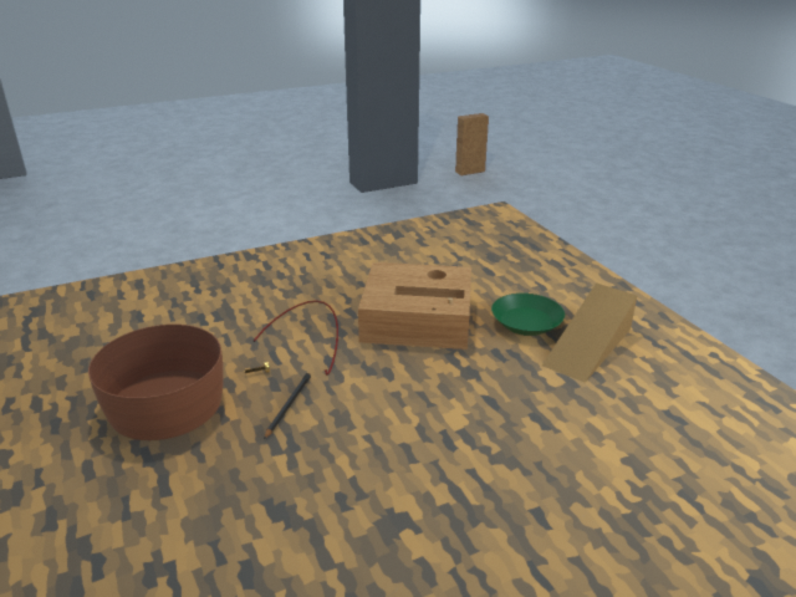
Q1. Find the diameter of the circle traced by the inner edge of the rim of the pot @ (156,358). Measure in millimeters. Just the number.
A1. 160

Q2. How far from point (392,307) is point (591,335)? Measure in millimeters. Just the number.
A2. 296

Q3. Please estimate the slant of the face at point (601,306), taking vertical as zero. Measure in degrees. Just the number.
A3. 70

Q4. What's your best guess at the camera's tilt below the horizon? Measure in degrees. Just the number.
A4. 30

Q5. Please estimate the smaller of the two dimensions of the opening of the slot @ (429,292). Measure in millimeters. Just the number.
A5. 27

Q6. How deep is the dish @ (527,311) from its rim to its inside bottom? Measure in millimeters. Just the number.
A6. 18

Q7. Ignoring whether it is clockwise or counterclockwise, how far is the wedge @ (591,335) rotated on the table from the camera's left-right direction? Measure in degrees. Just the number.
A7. 53

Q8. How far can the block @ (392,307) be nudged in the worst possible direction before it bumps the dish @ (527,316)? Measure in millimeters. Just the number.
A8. 34

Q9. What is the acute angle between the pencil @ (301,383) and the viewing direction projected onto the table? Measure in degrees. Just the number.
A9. 17

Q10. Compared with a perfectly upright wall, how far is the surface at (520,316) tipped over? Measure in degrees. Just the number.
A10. 90

